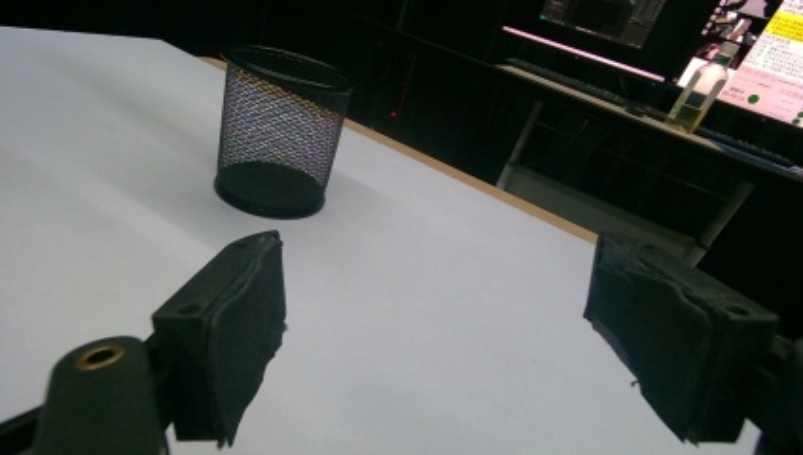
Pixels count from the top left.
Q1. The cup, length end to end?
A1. about 4.8 inches

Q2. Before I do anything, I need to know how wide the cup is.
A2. about 3.1 inches

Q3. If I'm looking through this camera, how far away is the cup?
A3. about 9.8 inches

